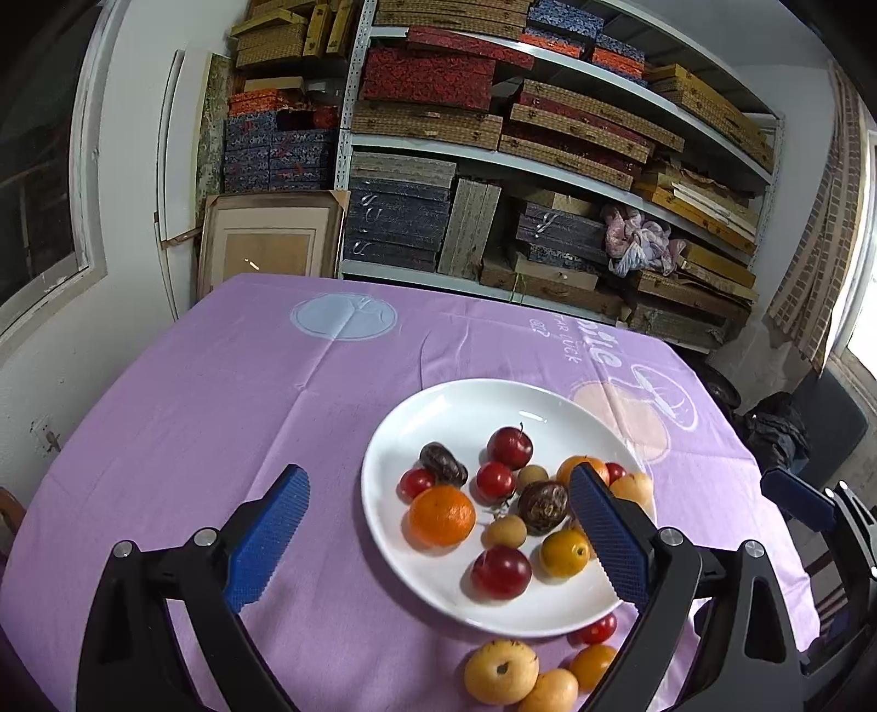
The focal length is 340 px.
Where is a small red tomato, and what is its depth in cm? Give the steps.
Location: (415, 480)
Endpoints: (399, 492), (430, 472)
Size in the image = √((430 - 399)² + (492 - 472)²) = 37 px
True size ≈ 2.9 cm
Depth = focal length · true size / size in the image = 340 · 2.9 / 37 = 26.6 cm
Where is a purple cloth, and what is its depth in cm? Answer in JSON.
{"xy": [278, 372], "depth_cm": 36.9}
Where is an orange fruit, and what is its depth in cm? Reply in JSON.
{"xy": [443, 512], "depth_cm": 21.2}
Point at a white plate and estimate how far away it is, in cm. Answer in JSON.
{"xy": [458, 414], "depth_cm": 33.5}
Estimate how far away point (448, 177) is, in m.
1.099
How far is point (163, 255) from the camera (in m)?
0.952
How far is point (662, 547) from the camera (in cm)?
6.3
